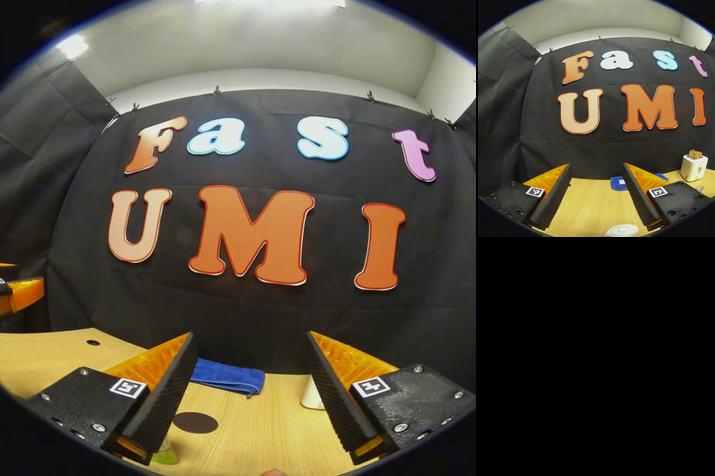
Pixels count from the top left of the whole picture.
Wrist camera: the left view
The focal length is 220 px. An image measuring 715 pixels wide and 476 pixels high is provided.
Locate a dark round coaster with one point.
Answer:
(195,422)

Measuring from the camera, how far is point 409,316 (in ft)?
1.449

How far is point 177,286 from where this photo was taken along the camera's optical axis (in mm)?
613

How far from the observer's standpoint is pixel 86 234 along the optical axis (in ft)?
2.399

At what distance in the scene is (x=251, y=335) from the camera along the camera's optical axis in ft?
1.776

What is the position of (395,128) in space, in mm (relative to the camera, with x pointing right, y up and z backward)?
(597, 491, -546)

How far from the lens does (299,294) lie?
0.532 m

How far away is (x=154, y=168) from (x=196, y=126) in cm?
24.9

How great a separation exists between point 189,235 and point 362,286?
0.526 meters

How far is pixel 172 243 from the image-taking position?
636 mm

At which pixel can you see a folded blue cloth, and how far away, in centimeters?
[227, 377], 46.3 centimeters

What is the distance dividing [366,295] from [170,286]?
1.894 feet

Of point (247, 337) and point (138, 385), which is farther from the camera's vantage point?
point (247, 337)

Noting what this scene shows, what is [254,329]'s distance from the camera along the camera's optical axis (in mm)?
542

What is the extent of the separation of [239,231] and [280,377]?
0.527 m

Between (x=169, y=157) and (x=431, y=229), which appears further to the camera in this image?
(x=169, y=157)

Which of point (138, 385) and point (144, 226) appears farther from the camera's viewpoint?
point (144, 226)

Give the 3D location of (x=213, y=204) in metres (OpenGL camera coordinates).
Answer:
(-0.072, 0.115, -0.624)

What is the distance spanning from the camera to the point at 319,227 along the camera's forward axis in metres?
0.550
